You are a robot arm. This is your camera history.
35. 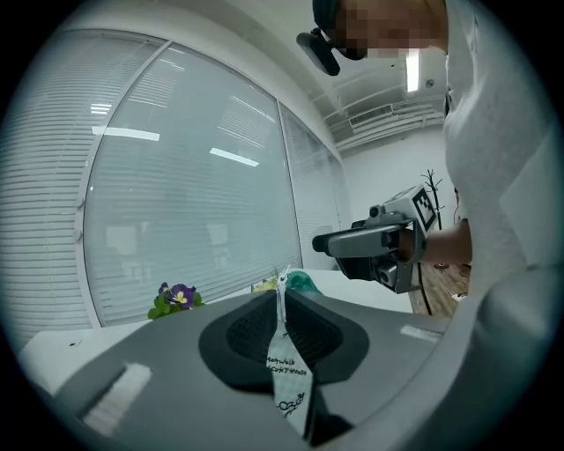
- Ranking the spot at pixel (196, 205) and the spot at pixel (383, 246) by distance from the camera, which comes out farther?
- The spot at pixel (196, 205).
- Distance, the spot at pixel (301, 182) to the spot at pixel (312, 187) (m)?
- Approx. 0.196 meters.
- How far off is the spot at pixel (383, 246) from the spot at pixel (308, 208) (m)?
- Approx. 1.017 meters.
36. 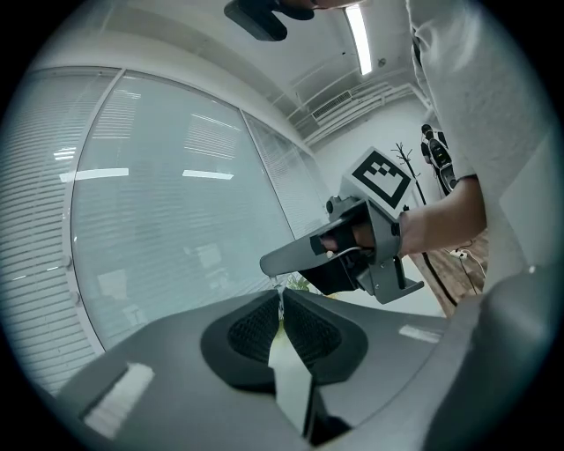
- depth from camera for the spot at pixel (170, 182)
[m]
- Approx. 0.430 meters.
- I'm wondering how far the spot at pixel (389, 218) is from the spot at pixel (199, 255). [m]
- Approx. 0.548 meters.
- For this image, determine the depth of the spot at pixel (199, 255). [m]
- Approx. 0.447 meters.
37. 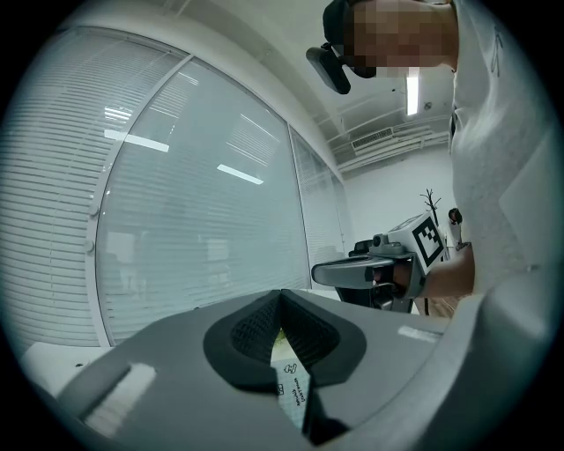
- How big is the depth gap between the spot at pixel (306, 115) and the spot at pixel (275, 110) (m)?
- Approx. 0.833 meters.
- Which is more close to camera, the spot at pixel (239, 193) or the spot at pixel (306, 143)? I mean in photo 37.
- The spot at pixel (239, 193).
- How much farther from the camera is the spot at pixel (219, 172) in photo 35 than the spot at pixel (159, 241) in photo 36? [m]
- 0.220 meters.
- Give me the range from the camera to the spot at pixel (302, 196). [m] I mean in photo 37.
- Approx. 1.088 meters.
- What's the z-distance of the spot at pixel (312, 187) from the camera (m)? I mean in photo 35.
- Approx. 1.263 meters.
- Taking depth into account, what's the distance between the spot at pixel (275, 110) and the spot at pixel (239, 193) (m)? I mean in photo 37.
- Approx. 1.069 meters.
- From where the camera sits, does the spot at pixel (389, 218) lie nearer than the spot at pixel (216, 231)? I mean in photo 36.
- Yes.
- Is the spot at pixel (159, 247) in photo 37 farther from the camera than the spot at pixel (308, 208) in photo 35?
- No.
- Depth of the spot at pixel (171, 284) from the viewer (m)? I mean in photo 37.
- Approx. 0.329 meters.
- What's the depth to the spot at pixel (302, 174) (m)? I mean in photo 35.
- Approx. 1.152 meters.
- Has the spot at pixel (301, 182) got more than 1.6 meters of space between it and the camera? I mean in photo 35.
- No.
